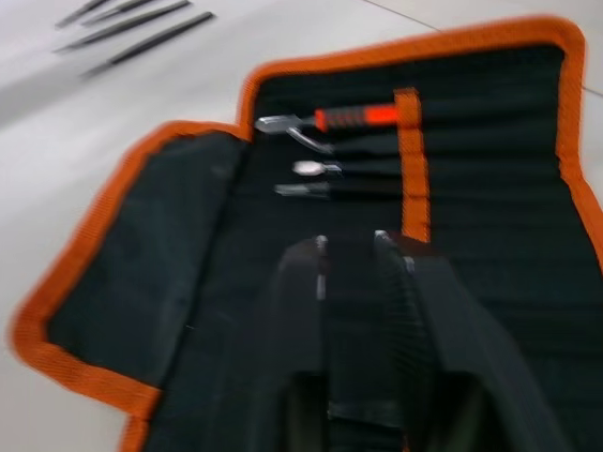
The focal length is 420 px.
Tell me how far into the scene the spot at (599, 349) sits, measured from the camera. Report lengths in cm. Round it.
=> 13 centimetres
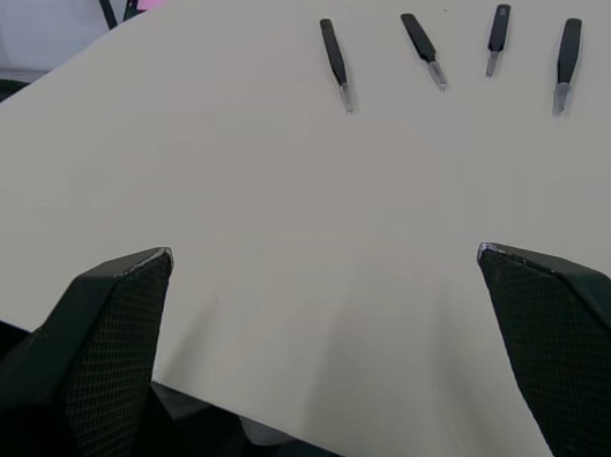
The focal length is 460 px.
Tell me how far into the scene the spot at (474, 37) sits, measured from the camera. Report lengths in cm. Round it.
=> 29 centimetres
